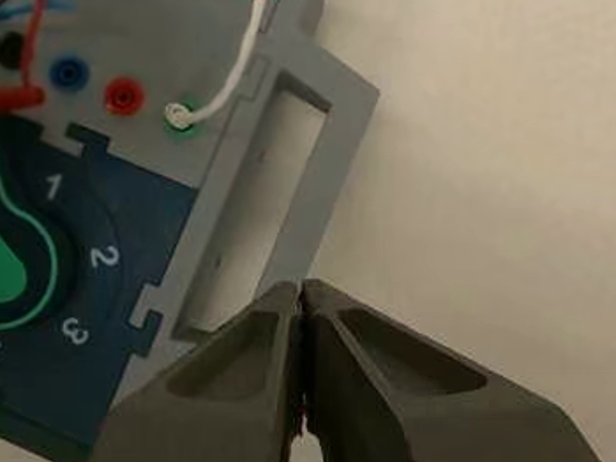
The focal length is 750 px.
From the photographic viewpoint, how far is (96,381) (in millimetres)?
266

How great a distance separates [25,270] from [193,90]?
3.38 inches

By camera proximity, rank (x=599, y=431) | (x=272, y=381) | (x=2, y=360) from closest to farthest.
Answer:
(x=272, y=381)
(x=2, y=360)
(x=599, y=431)

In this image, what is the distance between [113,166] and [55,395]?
8.5 cm

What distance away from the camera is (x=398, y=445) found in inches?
3.14

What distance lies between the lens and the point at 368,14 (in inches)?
14.01

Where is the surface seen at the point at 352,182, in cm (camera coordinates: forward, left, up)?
(35.5, -2.0, 2.3)

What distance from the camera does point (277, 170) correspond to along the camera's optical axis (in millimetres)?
354

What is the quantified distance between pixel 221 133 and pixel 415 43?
0.434ft

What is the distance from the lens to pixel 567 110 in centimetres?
35.6

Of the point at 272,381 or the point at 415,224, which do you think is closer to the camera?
the point at 272,381

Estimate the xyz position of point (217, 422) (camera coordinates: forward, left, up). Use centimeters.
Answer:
(8.3, 1.0, -2.1)

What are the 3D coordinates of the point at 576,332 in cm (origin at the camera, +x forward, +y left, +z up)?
(35.5, -12.1, -4.6)

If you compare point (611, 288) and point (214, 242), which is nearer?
point (214, 242)

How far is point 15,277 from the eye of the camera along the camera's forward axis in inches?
9.66

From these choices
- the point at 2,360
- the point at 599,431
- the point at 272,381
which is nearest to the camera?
the point at 272,381

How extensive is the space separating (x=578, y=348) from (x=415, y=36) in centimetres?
16.2

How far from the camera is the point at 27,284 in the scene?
0.805 feet

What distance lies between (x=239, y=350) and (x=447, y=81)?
0.904ft

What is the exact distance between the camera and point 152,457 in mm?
76

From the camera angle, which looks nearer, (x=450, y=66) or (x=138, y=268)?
(x=138, y=268)

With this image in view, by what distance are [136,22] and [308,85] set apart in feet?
0.220

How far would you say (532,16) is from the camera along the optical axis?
1.168ft
